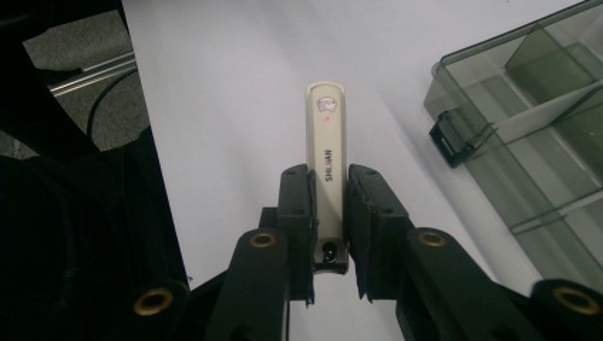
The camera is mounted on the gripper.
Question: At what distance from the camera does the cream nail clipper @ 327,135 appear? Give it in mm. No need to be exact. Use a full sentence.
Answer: The range from the camera to the cream nail clipper @ 327,135 is 95 mm.

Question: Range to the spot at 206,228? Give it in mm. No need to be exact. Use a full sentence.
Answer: The spot at 206,228 lies at roughly 190 mm from the camera.

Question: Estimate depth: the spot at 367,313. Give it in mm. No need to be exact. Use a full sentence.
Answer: Judging by eye, the spot at 367,313 is 164 mm from the camera.

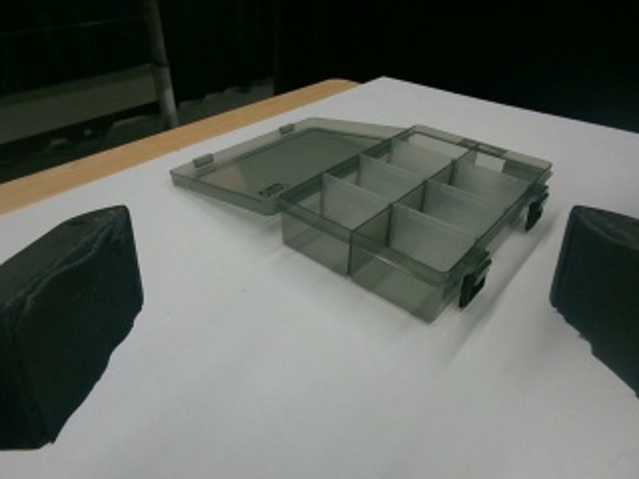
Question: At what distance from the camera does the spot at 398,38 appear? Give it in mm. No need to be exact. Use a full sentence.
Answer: The range from the camera to the spot at 398,38 is 1121 mm.

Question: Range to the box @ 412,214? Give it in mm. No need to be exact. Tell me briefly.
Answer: The box @ 412,214 lies at roughly 294 mm from the camera.

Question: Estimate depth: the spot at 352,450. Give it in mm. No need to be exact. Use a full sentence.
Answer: Judging by eye, the spot at 352,450 is 200 mm from the camera.

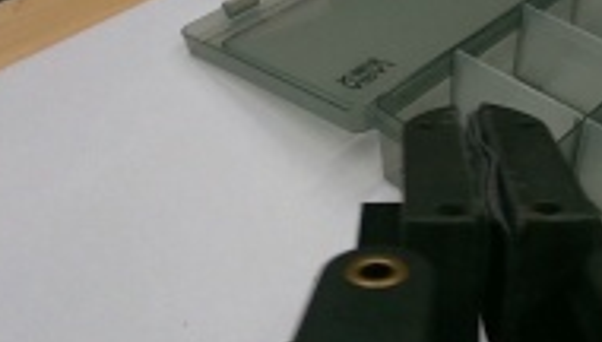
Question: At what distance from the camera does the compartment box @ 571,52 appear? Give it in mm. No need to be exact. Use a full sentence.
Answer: The range from the camera to the compartment box @ 571,52 is 294 mm.

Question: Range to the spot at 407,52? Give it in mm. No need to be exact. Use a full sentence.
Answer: The spot at 407,52 lies at roughly 345 mm from the camera.

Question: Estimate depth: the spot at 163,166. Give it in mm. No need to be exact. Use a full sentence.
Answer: Judging by eye, the spot at 163,166 is 317 mm from the camera.

